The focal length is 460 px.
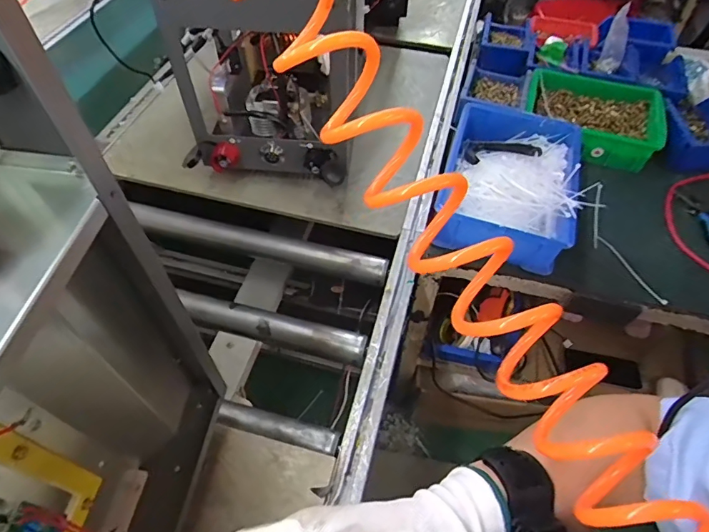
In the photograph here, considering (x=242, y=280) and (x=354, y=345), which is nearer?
(x=354, y=345)

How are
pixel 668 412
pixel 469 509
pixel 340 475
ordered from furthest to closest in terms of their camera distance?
pixel 340 475 → pixel 668 412 → pixel 469 509

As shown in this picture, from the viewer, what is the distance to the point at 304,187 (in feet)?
2.782

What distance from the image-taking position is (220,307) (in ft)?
2.372

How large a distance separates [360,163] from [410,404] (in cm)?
78.3

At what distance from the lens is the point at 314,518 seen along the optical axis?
26.2cm

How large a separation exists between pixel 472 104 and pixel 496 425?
32.32 inches

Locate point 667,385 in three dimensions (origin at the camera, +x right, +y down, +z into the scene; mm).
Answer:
(679, 258, 1000)

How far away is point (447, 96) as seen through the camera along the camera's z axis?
106.4 centimetres

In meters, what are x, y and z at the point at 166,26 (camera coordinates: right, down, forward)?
(-0.256, -0.326, 0.627)

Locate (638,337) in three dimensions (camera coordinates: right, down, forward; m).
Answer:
(0.624, 0.156, 1.012)

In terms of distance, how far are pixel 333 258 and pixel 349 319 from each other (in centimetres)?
31.0

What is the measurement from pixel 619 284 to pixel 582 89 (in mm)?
401

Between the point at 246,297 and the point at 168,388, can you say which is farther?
the point at 246,297

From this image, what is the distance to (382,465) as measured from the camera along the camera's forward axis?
114.0cm

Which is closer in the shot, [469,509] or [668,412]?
[469,509]

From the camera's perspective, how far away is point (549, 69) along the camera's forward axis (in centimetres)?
90.9

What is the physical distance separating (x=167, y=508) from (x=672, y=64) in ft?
3.582

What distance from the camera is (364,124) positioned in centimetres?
27.9

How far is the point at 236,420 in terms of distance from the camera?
61.5 centimetres

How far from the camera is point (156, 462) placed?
52.3 cm

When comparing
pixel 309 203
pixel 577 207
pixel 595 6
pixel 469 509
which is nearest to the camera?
pixel 469 509

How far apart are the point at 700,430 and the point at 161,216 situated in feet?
2.676
